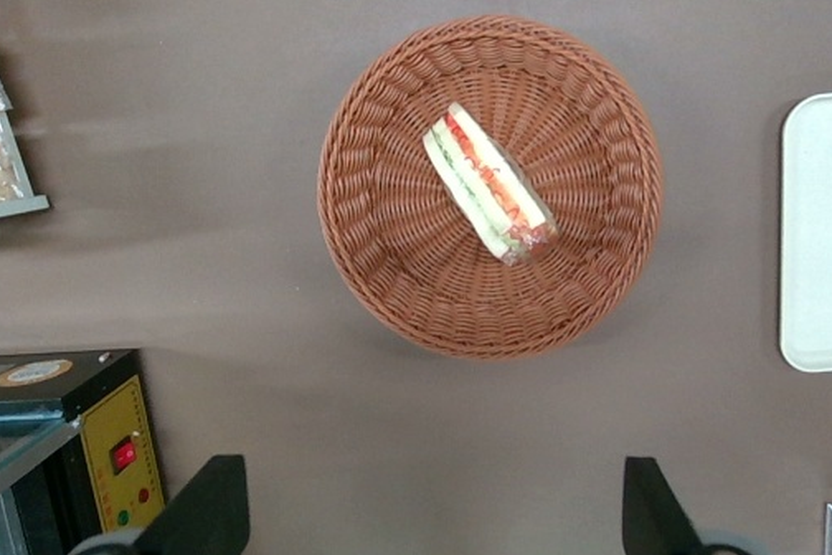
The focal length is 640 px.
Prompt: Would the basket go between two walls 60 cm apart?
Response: yes

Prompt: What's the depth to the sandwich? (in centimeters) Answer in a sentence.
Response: I'd say 50.2 cm.

